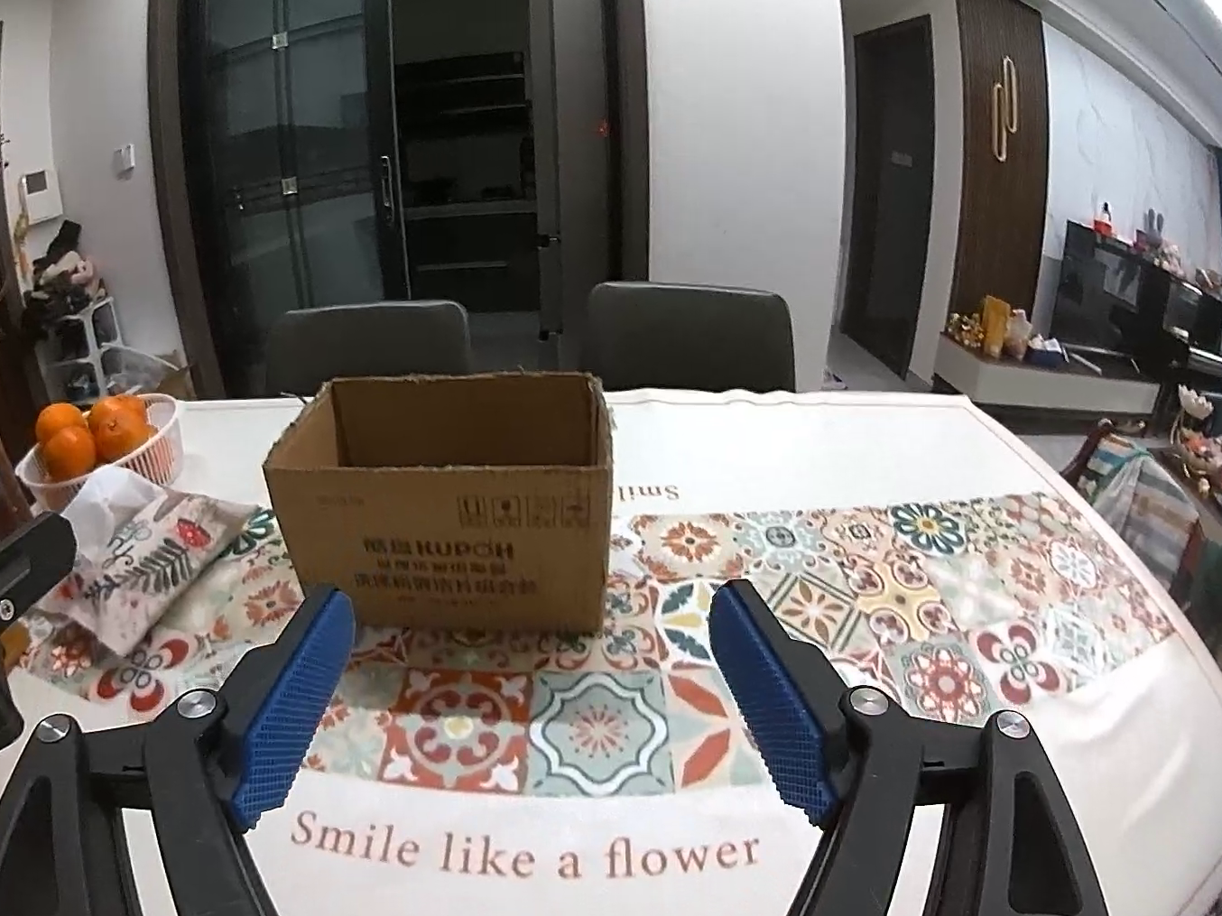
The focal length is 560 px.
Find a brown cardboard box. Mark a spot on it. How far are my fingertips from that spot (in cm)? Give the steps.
Where the fingertips would meet: pixel (534, 594), depth ≈ 12.9 cm
Brown cardboard box: pixel (448, 502), depth ≈ 33.8 cm
Ahead = object depth - fingertip depth = 33.8 - 12.9 = 20.9 cm
Right of the fingertips ≈ -5.1 cm
Down from the fingertips ≈ 0.1 cm
Total distance = √(ahead² + right² + down²) = √(20.9² + (-5.1)² + 0.1²) = 21.5 cm
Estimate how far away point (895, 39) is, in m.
2.032
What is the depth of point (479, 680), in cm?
36.5
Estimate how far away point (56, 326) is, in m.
1.406
